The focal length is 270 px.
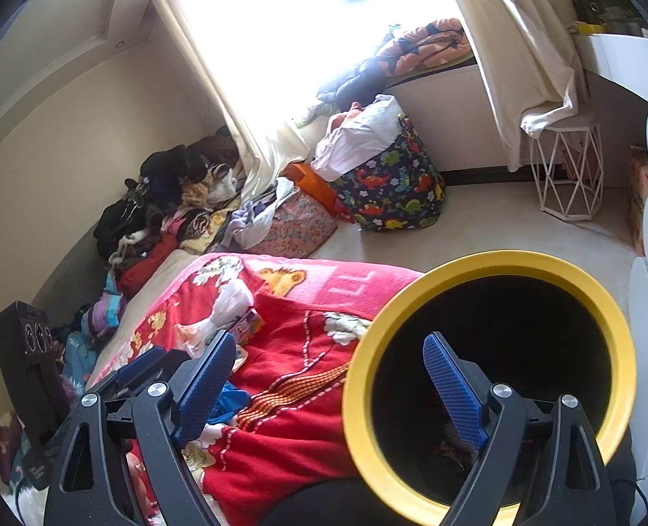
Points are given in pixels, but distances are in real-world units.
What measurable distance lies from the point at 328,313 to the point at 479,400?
0.911ft

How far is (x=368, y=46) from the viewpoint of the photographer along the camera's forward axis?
1.147 meters

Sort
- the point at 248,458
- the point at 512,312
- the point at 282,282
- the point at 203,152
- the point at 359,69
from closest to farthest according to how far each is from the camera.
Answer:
the point at 248,458 → the point at 512,312 → the point at 282,282 → the point at 359,69 → the point at 203,152

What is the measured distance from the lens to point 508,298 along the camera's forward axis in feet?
0.804

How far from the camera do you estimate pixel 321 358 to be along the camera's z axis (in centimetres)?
29.9

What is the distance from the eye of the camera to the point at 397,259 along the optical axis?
1.168m

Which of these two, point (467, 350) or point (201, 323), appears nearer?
point (467, 350)

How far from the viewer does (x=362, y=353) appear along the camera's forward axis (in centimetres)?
24.8

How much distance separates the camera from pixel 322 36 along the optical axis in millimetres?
1328

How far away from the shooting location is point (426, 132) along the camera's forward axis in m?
1.202

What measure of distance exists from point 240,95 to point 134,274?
1.343m

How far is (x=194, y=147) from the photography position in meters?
1.720

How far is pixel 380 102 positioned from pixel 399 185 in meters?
0.402

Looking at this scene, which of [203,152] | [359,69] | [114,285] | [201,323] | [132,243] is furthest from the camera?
[203,152]

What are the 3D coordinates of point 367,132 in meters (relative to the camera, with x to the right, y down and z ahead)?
(0.177, -0.536, 0.994)

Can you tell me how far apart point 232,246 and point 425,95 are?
4.514ft

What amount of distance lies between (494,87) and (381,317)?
106.2cm

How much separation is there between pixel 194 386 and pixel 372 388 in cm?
19.1

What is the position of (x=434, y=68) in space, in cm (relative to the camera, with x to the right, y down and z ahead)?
(51.5, -92.1, 93.6)

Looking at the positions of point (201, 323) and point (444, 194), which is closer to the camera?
point (201, 323)

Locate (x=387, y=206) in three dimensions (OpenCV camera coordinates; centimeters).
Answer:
(29.2, -26.0, 118.7)

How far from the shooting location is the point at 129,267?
1.355 m
